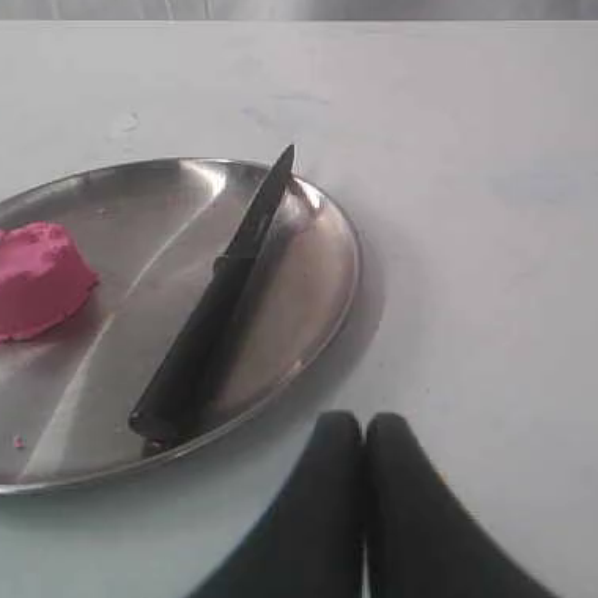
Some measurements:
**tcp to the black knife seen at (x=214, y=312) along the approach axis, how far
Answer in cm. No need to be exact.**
26cm

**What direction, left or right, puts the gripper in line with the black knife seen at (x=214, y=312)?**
left

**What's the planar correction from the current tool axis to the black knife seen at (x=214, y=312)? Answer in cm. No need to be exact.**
7cm to the left, 9cm down

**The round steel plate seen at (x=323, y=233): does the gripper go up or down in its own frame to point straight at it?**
down

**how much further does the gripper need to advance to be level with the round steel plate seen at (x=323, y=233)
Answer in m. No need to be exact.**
0.34m

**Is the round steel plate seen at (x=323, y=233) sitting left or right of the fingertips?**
left

